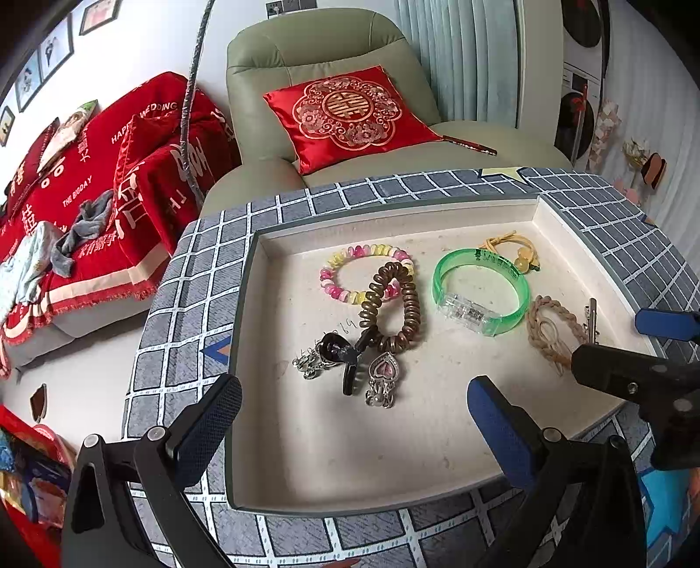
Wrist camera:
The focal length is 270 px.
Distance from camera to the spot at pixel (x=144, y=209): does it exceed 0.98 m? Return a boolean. False
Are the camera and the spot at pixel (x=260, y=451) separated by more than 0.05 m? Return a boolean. True
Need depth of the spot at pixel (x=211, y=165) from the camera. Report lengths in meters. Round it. 0.88
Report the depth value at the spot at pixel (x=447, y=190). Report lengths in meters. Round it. 0.30
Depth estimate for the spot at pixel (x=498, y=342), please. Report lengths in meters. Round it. 0.16
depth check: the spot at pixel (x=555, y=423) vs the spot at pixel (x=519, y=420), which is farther spot at pixel (x=555, y=423)
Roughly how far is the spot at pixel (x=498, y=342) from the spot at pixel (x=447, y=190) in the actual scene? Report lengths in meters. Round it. 0.21
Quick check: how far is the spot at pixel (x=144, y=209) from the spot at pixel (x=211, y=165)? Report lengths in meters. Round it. 0.46
